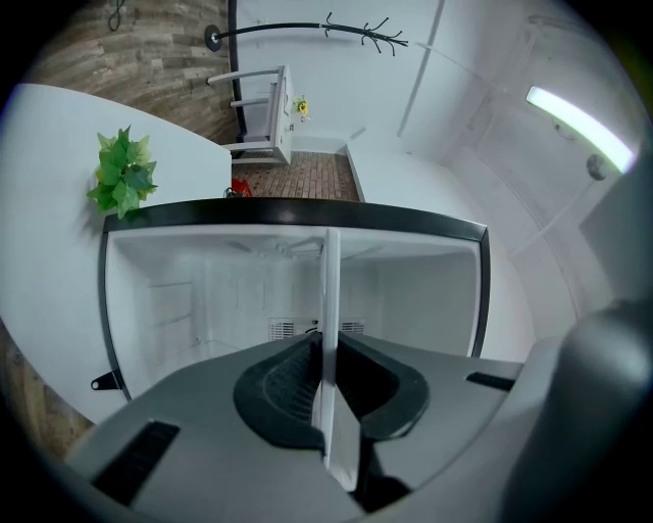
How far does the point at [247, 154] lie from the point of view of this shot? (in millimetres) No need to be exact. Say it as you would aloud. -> one thousand five hundred two millimetres
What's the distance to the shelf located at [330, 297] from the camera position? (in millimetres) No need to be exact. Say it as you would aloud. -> ninety millimetres
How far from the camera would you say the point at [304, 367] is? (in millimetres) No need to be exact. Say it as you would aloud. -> eighty millimetres
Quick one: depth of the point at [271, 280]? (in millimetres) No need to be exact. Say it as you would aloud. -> three hundred one millimetres
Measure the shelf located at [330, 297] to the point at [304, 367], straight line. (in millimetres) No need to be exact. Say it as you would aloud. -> forty-five millimetres
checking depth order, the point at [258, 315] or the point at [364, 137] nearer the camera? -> the point at [258, 315]
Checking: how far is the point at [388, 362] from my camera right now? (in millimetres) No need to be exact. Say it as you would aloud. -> sixty-four millimetres
